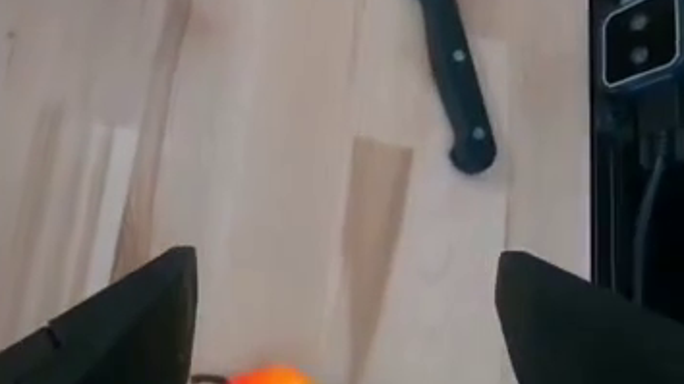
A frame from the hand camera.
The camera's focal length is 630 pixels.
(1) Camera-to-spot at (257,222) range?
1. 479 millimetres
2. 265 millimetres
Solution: 2
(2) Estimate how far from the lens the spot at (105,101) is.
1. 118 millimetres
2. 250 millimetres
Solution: 2
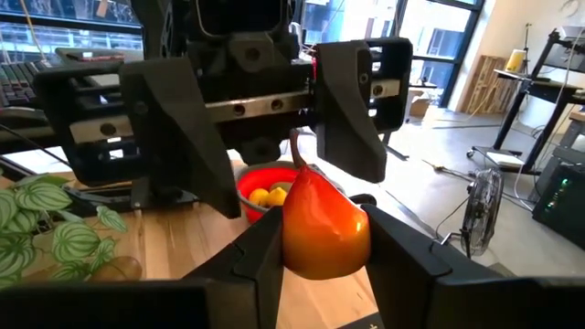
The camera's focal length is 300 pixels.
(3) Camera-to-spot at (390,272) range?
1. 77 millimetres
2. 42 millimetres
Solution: 1
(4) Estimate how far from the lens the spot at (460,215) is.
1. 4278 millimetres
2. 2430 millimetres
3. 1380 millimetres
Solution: 2
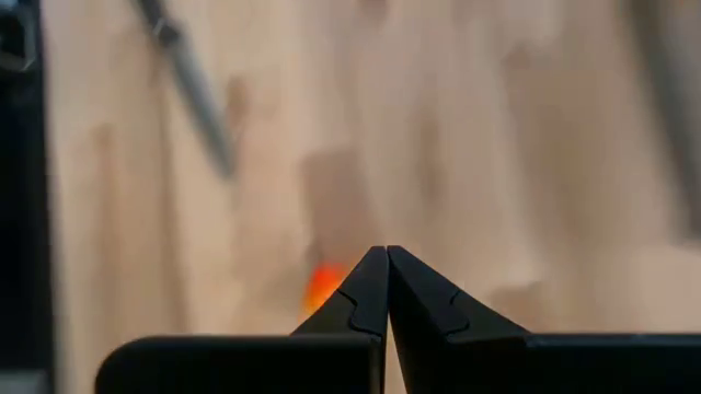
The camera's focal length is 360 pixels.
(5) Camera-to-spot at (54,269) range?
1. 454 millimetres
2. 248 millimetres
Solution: 2
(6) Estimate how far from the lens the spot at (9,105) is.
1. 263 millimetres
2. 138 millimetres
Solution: 1
